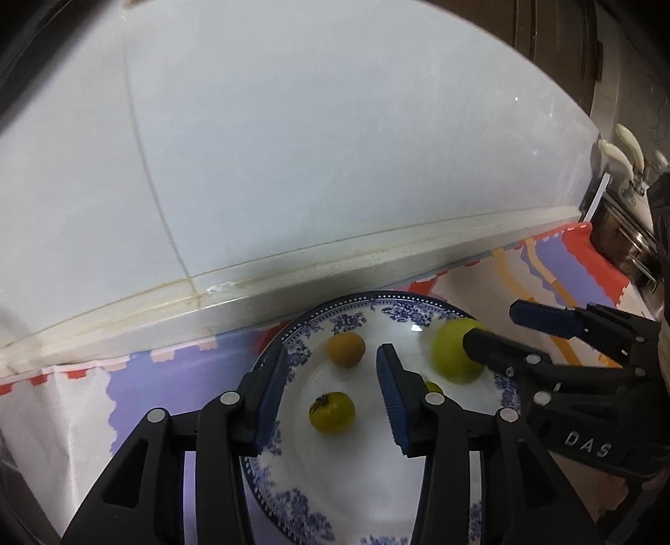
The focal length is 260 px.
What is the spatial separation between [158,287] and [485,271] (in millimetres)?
316

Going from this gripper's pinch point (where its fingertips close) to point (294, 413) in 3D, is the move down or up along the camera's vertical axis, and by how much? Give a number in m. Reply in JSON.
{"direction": "down", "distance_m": 0.051}

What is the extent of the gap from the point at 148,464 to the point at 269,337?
153 mm

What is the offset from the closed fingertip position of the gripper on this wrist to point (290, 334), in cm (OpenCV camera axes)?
(-3.1, 0.3, 6.0)

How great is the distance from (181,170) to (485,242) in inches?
11.46

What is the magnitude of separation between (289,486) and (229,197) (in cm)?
17.8

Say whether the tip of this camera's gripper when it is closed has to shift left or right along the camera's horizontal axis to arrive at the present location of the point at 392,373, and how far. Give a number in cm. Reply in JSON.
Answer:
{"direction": "right", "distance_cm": 2.3}

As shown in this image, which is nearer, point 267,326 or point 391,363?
point 391,363

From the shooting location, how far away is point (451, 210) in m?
0.216

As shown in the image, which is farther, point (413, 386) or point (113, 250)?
point (113, 250)

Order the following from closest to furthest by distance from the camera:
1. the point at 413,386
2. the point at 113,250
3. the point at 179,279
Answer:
the point at 413,386, the point at 113,250, the point at 179,279

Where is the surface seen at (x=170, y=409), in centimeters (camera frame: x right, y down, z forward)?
(-12.2, 9.4, 15.0)

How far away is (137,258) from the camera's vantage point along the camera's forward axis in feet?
0.442

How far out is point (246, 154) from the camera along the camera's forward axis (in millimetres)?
122

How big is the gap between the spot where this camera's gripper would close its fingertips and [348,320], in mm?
76

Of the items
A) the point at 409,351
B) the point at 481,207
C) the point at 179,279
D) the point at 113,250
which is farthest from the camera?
the point at 481,207

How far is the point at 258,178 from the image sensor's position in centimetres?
13.6

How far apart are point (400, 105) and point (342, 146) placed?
0.156ft

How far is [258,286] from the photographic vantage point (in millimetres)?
185

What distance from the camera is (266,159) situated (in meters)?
0.129

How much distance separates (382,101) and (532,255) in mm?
312

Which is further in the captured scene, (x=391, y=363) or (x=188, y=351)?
(x=188, y=351)

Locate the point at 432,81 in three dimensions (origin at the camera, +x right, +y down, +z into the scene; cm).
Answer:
(6.6, -13.2, 11.9)

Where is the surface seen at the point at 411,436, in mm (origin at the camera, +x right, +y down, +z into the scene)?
(23, 44, 63)

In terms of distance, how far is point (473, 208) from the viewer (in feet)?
0.747

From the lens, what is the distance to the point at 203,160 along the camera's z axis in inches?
4.50

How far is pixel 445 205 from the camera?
0.209m
